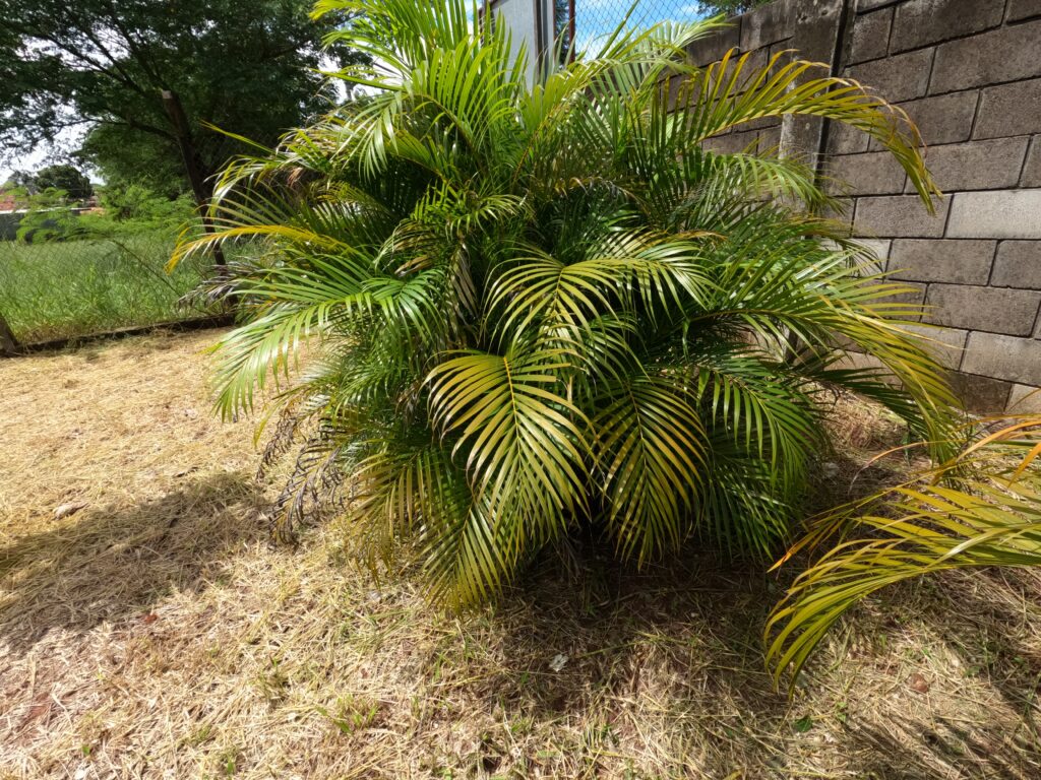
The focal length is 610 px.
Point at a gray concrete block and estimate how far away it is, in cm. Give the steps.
Location: (941, 118)
Edge pixels: (871, 139), (976, 106)
Span in pixels = √((976 - 871)² + (139 - 106)²) = 110 px
Physical span ≈ 36.0 cm
Distance from the camera = focal length × physical span / span in pixels = 610 × 36.0 / 110 = 199.6 cm
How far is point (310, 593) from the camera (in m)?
1.67
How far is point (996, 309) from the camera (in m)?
2.00
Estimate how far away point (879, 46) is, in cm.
211.9
